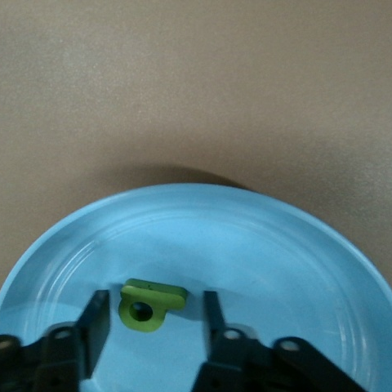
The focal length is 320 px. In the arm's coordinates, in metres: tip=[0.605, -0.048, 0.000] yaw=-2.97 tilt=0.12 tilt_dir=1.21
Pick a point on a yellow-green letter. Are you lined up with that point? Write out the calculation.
Yellow-green letter: at (150, 304)
Where the gripper would land: (154, 319)
Error right in the image: about -0.001 m
Error up in the image: about 0.011 m
Image right, in the arm's axes = (cos(yaw), sin(yaw)) = (cos(-2.97), sin(-2.97)) = (-0.985, -0.171)
Image up, in the arm's axes = (-sin(yaw), cos(yaw)) = (0.171, -0.985)
Move = error right * image right + error up * image up = -0.001 * (-0.985, -0.171) + 0.011 * (0.171, -0.985) = (0.003, -0.011) m
Goal = tip + move = (0.605, -0.048) + (0.003, -0.011) = (0.608, -0.059) m
Length of the move = sqrt(0.003^2 + (-0.011)^2) = 0.011 m
Lined up (within 0.02 m)? 0.011 < 0.02, so yes
